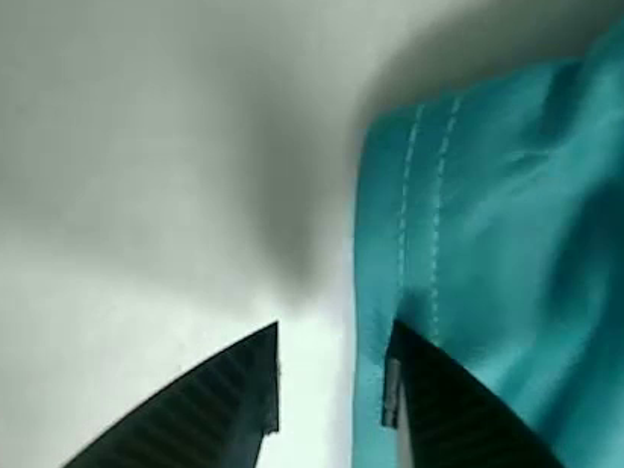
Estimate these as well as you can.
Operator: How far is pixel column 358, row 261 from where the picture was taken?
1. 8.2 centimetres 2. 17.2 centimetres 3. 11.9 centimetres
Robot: 3
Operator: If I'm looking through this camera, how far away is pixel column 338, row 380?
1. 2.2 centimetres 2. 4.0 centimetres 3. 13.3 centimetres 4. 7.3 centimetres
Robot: 3
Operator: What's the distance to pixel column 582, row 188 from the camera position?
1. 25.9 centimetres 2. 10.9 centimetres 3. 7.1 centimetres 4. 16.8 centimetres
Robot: 2
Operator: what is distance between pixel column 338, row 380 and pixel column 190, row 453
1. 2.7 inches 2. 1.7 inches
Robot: 2
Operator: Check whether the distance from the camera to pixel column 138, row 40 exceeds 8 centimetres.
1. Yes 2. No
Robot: 1
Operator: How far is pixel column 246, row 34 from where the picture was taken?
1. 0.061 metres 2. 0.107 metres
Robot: 2
